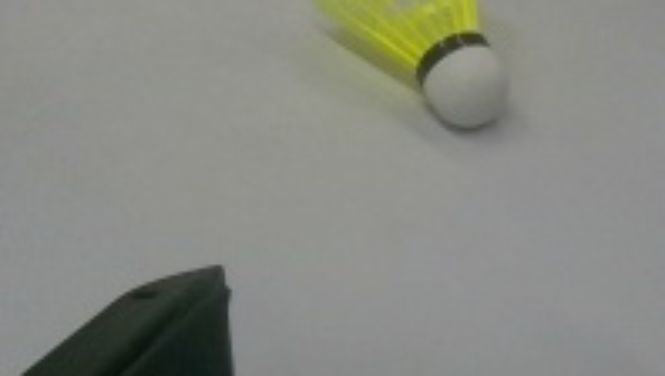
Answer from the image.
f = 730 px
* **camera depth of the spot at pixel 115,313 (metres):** 0.081
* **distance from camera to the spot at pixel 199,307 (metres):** 0.084
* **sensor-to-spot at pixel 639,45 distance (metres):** 0.282
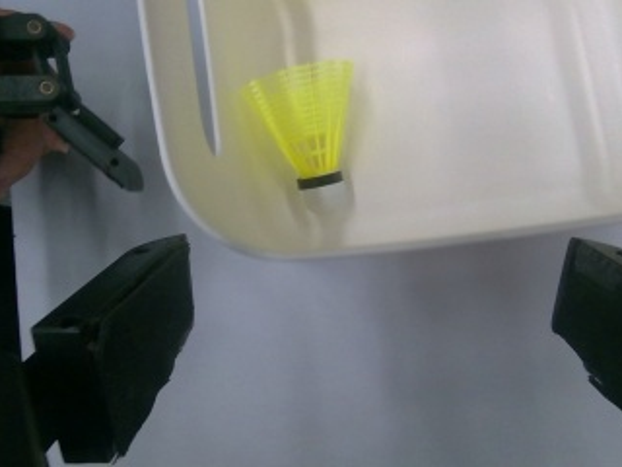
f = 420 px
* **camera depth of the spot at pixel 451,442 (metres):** 0.249
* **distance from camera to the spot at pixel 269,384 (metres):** 0.260
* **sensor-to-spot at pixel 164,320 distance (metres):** 0.079
